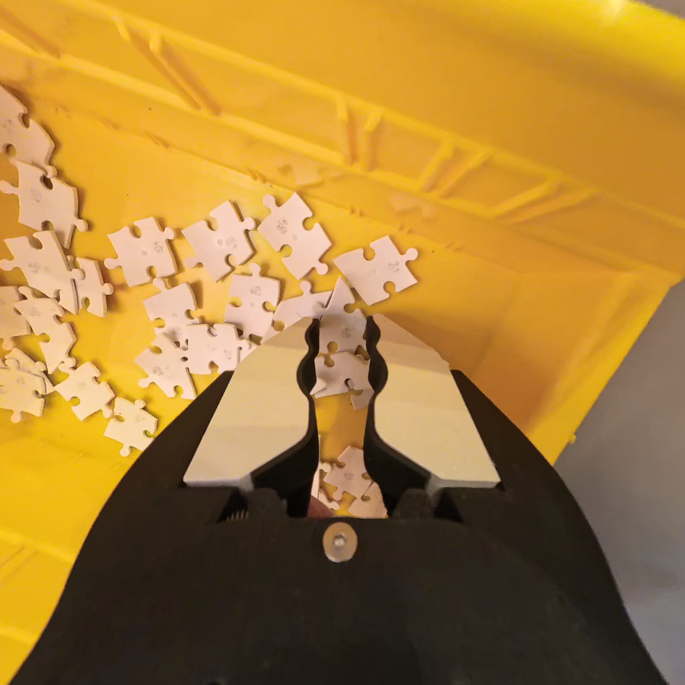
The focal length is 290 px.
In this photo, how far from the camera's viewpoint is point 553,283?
11.4cm

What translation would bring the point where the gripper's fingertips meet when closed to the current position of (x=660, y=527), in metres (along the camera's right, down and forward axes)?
(0.186, 0.119, 0.026)

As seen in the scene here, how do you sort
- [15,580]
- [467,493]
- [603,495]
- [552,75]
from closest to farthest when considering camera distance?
[552,75]
[467,493]
[15,580]
[603,495]

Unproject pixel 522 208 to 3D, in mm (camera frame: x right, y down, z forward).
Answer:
(46, -35, 74)

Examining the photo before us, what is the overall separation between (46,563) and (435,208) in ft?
0.737

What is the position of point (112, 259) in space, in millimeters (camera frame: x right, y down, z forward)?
(-113, -41, 141)

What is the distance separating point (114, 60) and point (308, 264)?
84 millimetres

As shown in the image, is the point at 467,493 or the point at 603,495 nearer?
the point at 467,493

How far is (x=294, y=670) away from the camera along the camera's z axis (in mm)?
37

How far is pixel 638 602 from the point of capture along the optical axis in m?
0.186

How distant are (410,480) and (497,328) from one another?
4.13 inches

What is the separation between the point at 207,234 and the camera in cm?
13.6

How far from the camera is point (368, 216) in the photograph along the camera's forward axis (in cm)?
12.8

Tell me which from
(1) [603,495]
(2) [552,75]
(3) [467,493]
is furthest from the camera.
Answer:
(1) [603,495]

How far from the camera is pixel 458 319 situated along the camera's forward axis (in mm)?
141

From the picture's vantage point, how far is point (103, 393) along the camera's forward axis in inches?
6.43

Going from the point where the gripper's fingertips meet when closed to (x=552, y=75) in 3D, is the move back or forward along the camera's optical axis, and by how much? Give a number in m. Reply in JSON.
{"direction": "back", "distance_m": 0.105}

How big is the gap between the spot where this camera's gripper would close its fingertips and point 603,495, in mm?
181

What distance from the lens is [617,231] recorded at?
7.0 cm

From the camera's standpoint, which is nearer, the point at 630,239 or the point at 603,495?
the point at 630,239

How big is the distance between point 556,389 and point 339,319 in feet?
0.304

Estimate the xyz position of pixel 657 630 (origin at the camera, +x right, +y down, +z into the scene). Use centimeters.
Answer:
(20.9, 19.1, 19.1)

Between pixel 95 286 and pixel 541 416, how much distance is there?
0.209 m

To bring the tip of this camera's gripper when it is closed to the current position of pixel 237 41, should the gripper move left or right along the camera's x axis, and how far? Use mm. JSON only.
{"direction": "left", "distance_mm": 19}

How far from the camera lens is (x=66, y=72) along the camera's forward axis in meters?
0.087

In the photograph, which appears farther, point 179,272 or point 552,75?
point 179,272
